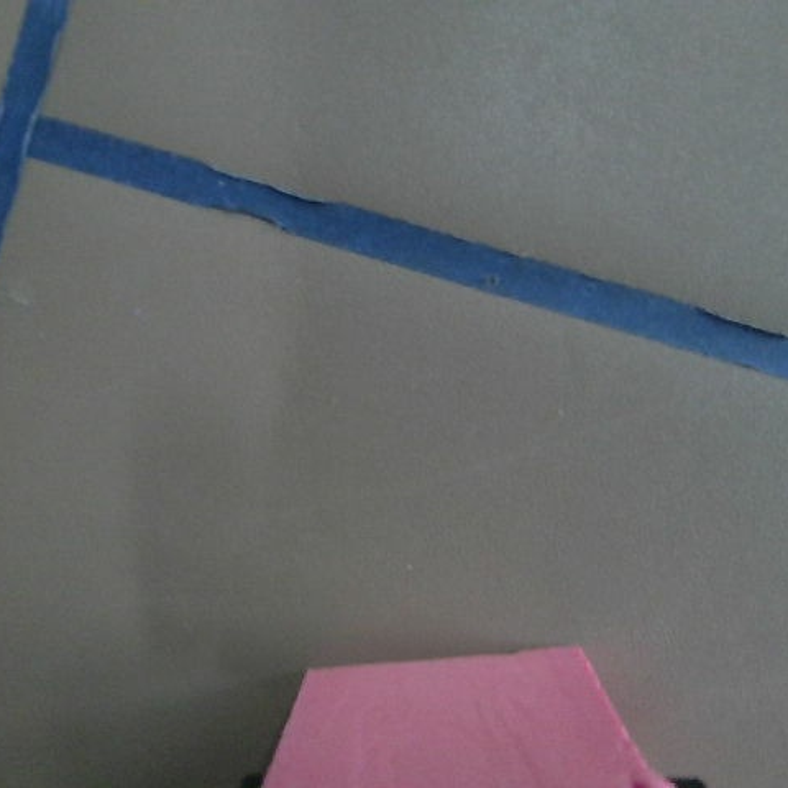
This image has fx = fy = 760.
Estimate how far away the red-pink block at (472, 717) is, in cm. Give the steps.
Actual size ≈ 6.1 cm
Edge pixels: (291, 717), (618, 717)
Size in pixels = 618 - 291 = 327 px
Depth = focal length × actual size / size in pixels = 760 × 6.1 / 327 = 14.2 cm
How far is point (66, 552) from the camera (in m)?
0.17
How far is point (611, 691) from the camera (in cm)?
17.2
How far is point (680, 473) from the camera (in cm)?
17.1
